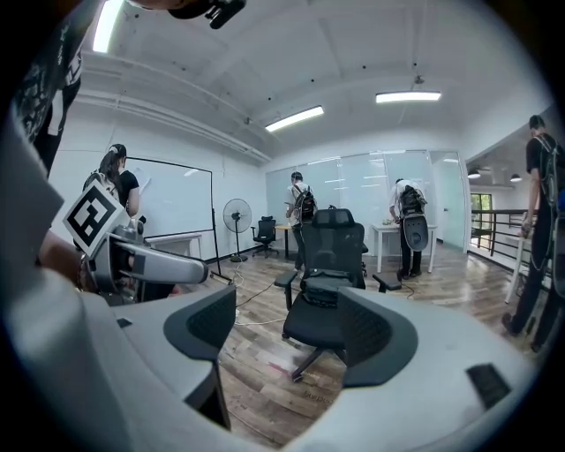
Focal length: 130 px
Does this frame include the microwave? No.
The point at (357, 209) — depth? 2.94m.
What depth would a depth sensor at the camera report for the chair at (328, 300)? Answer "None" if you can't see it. 0.76m.
